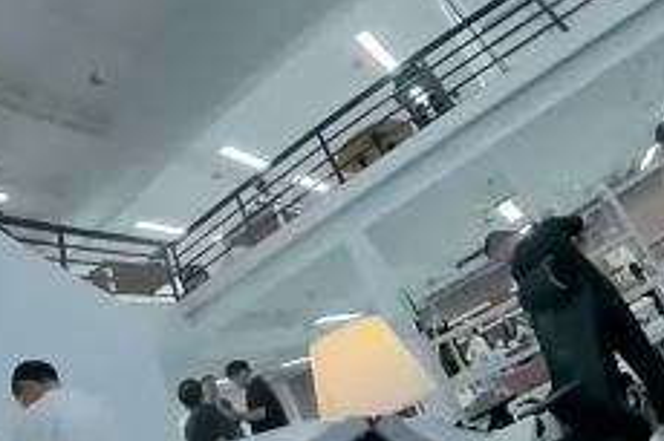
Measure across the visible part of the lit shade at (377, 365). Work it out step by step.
True size ≈ 17.3 cm
Endpoints: (314, 378), (416, 358)
Size in the image = √((416 - 314)² + (378 - 358)²) = 104 px
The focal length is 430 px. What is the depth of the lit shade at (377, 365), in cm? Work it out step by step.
Distance from the camera = focal length × true size / size in the image = 430 × 17.3 / 104 = 71.5 cm
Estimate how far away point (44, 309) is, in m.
1.907
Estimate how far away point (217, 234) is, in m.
5.083
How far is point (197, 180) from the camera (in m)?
6.899
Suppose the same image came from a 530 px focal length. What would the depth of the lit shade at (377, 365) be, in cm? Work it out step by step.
Distance from the camera = focal length × true size / size in the image = 530 × 17.3 / 104 = 88.2 cm
